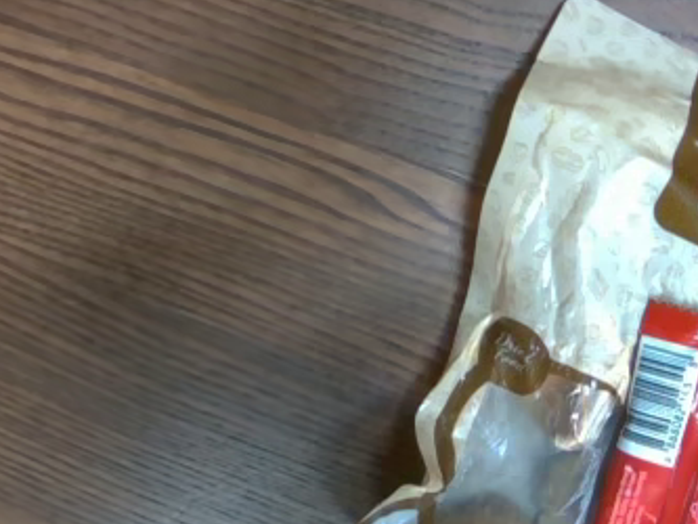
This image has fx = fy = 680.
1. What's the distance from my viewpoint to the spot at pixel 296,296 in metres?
Around 0.224 metres
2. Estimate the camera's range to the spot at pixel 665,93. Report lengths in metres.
Around 0.202 metres
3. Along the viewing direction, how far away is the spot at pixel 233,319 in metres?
Around 0.226 metres
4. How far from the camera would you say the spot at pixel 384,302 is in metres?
Around 0.223 metres
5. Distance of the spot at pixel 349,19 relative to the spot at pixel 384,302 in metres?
Around 0.090 metres
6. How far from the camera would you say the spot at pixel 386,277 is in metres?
Around 0.222 metres
